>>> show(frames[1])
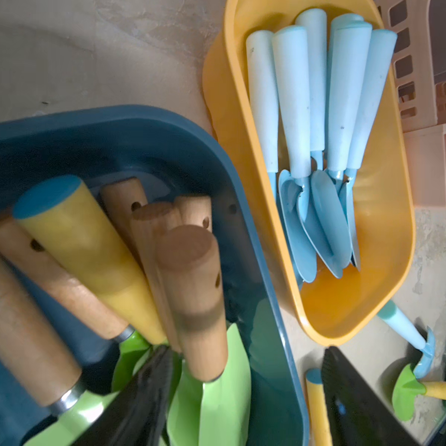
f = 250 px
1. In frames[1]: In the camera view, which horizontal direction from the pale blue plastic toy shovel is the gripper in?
left
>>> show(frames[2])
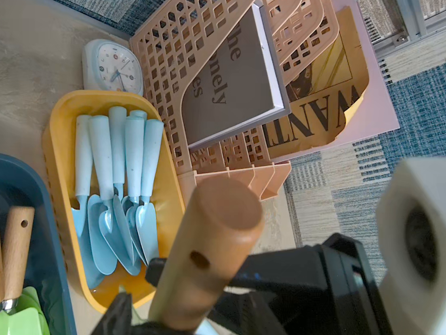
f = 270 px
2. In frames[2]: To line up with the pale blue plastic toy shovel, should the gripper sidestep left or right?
left
